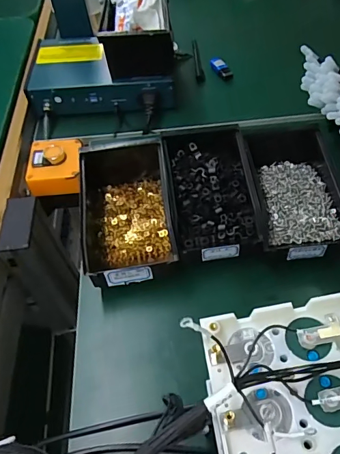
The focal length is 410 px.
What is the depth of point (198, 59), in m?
0.76
